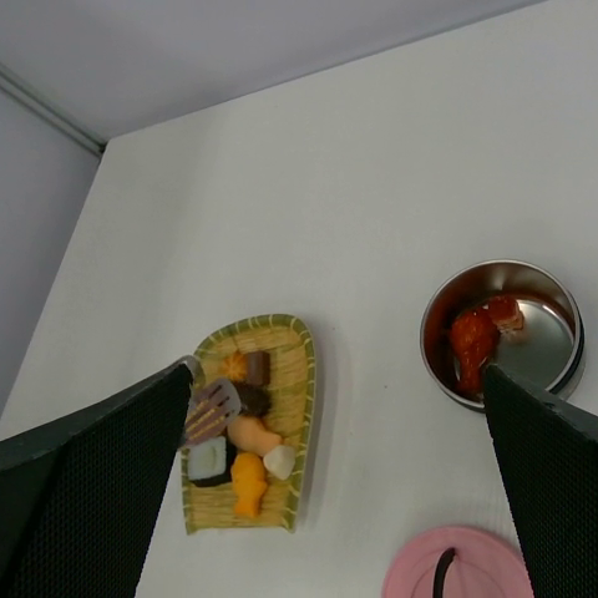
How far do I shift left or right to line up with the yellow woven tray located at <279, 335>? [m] left: 0.064
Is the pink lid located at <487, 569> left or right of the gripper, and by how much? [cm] right: 10.7
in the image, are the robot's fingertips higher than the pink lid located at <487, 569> yes
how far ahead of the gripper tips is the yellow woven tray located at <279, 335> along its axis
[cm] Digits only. 22.4
